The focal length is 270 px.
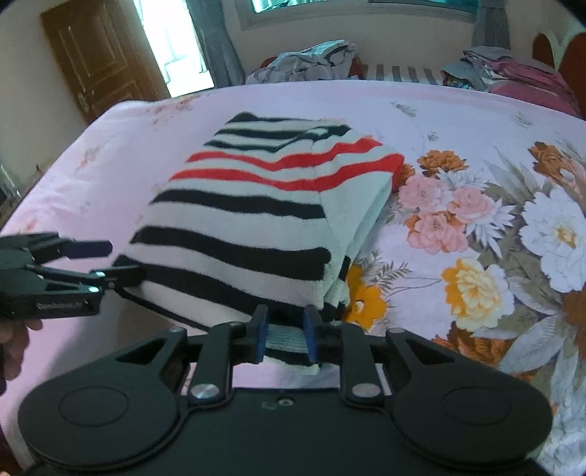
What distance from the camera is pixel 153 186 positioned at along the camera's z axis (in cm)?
35.9

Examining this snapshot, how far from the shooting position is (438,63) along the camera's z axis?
4.069 ft

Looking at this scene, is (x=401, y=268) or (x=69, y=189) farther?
(x=69, y=189)

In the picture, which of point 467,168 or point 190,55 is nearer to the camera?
point 467,168

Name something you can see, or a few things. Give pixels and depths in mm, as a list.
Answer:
- sweater (256, 212): 216 mm
- wooden door (99, 62): 1461 mm

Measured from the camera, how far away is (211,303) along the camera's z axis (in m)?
0.175

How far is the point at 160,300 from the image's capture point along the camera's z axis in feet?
0.658

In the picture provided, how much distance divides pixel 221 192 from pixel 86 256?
159 mm

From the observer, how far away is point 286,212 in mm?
211

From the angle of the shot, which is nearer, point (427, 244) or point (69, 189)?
point (427, 244)

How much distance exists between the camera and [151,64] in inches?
76.36

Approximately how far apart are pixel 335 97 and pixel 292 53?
1019 millimetres

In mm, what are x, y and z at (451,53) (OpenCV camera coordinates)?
(1033, -1253, 1155)

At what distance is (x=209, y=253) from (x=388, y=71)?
5.478ft

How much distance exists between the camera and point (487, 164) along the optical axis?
256 millimetres

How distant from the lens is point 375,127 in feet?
1.129

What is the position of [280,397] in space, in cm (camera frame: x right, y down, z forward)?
(-0.2, 3.4, 5.6)

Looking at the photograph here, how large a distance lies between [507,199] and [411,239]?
5.39 inches
